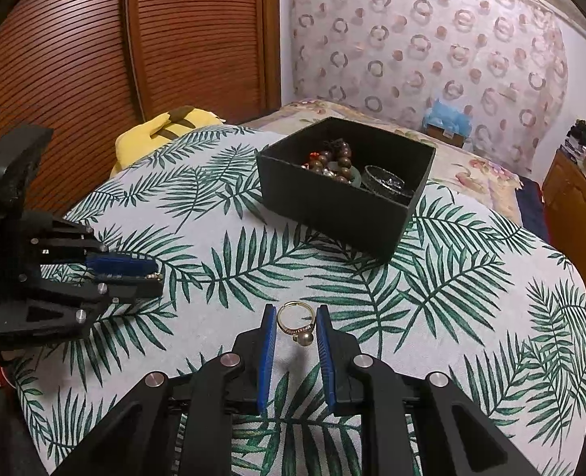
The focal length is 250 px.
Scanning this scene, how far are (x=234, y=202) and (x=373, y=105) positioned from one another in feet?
6.57

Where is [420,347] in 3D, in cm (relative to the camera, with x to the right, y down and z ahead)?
(8.3, 7.0, 13.4)

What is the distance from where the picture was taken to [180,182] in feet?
0.92

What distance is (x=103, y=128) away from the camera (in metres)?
0.61

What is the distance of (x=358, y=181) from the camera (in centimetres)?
22.3

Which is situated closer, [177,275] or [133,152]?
[177,275]

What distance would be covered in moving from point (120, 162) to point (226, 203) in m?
0.46

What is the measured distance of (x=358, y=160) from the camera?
0.27 metres

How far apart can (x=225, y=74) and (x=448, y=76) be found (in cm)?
156.7

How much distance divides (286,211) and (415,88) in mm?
1963

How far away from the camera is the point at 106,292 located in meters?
0.12

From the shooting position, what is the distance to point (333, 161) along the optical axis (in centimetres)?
24.6

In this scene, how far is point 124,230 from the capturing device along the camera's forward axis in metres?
0.22

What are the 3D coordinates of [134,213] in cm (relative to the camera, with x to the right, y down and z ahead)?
(-18.3, -3.1, 24.4)

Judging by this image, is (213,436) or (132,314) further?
(132,314)

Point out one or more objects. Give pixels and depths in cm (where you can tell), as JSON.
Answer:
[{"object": "dark glassy bangle", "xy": [385, 181]}, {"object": "floral bed", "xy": [478, 169], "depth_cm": 89.9}, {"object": "yellow plush", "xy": [164, 126], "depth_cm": 60.4}, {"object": "black open box", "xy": [337, 213], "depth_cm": 18.2}, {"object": "bead", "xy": [295, 323]}]

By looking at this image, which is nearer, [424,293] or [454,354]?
[454,354]

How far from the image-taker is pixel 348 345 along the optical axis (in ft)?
0.28
